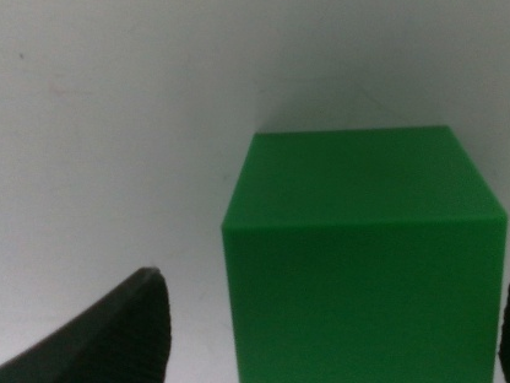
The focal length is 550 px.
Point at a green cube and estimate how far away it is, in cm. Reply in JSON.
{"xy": [364, 224], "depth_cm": 9.1}
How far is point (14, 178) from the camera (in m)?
0.141
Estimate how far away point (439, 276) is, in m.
0.095
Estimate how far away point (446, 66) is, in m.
0.128
